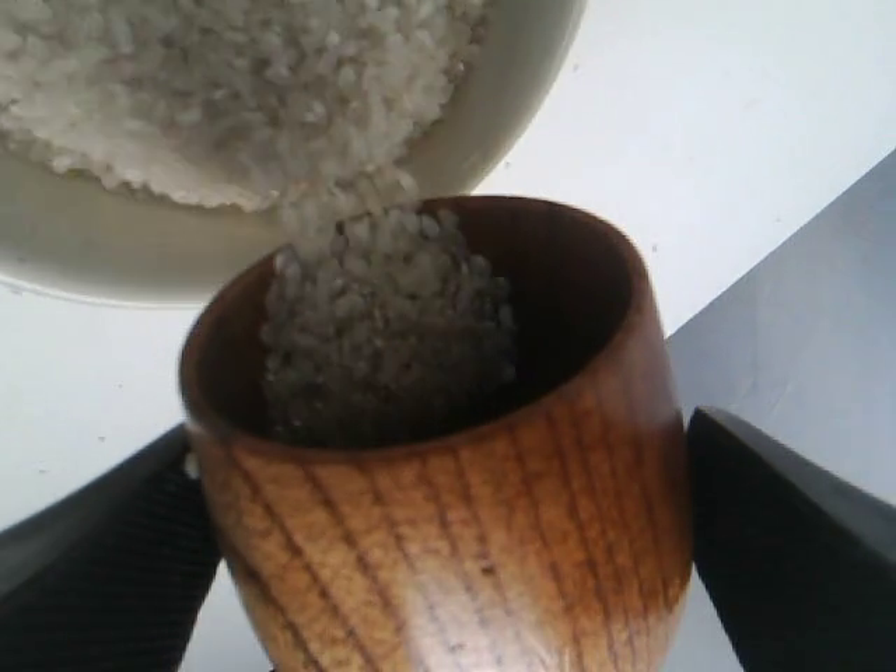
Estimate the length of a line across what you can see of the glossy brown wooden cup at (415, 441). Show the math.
True span ~ 6.6 cm
Edges: (195, 454), (682, 427)
Span in pixels = sqrt((682 - 195)**2 + (454 - 427)**2) = 488 px
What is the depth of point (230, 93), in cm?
13.4
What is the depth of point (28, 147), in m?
0.13
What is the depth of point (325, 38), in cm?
13.3
